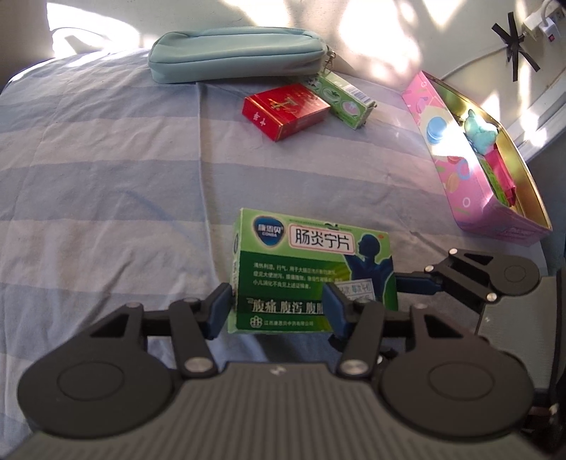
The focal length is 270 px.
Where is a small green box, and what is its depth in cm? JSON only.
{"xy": [286, 257], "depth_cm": 15.7}
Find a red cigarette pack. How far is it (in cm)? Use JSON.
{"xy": [283, 110], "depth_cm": 25.8}
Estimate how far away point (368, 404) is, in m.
0.05
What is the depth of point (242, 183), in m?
0.23
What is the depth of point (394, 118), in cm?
36.8
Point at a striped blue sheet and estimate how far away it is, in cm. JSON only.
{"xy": [126, 178], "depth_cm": 20.4}
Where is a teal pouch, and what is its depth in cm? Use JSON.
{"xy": [230, 51], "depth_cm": 24.7}
